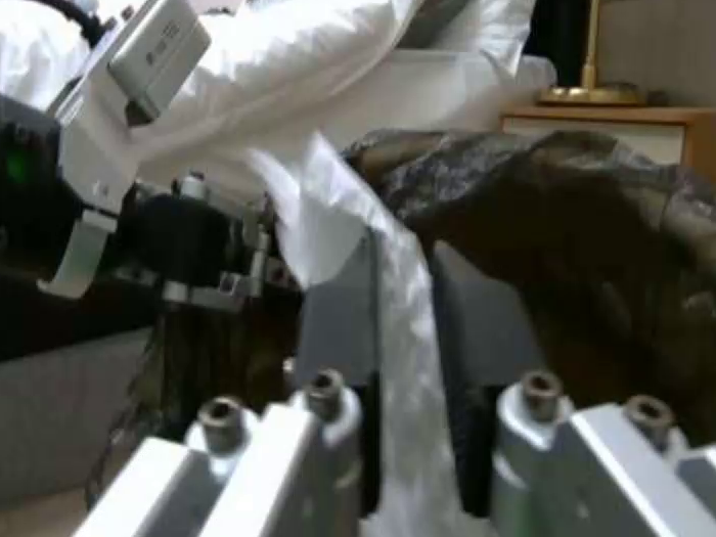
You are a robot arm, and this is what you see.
> What is the distance between the camera and the spot at (558,60)? Use cm. Return JSON.
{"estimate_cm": 120.9}
> What is the distance between the camera and the spot at (473,64)? Use cm. Return JSON.
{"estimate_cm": 102.5}
> What is the distance between the camera and the spot at (715,79)? Use cm. Return JSON.
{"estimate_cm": 96.0}
> What is the distance between the camera and the spot at (19,491)? Use cm. Return JSON.
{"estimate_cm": 72.2}
